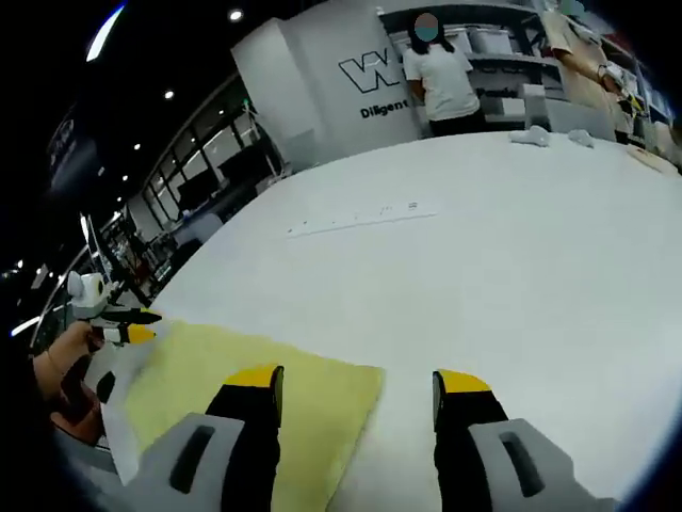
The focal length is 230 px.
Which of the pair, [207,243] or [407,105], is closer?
[207,243]

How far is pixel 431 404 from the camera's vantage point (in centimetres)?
11.6

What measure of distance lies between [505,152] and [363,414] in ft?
1.964

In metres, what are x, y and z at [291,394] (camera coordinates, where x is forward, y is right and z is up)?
(0.148, -0.048, -0.098)

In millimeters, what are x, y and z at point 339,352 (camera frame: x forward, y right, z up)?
(173, -11, -70)

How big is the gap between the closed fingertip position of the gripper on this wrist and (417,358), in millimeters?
40

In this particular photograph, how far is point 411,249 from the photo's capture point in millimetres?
245

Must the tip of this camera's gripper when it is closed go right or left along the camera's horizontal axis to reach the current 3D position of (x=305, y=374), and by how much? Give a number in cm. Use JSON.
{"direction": "left", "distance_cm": 4.9}

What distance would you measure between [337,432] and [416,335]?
0.301ft

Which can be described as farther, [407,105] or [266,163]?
[266,163]

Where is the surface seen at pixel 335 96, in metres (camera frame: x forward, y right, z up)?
(1.934, -0.201, 1.848)

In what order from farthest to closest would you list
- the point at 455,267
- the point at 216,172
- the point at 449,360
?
the point at 216,172, the point at 455,267, the point at 449,360

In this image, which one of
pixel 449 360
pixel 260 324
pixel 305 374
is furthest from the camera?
pixel 260 324

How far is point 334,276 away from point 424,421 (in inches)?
7.12

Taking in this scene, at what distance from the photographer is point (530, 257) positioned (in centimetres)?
17.0

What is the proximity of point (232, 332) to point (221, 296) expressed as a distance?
0.376 ft

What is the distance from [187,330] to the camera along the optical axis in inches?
10.57

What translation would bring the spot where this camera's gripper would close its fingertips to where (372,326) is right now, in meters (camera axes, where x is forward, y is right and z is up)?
(0.055, 0.004, 0.005)

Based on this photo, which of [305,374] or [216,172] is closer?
[305,374]

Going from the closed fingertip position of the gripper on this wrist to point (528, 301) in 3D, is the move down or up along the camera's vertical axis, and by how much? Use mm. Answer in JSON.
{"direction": "up", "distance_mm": 27}

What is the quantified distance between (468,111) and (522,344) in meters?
1.515

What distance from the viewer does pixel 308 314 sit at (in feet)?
0.724

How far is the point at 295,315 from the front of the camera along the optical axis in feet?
0.741

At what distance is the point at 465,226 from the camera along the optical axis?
9.57 inches

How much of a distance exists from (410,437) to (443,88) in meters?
1.595

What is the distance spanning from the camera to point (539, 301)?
0.440 feet

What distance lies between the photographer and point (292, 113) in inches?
74.49
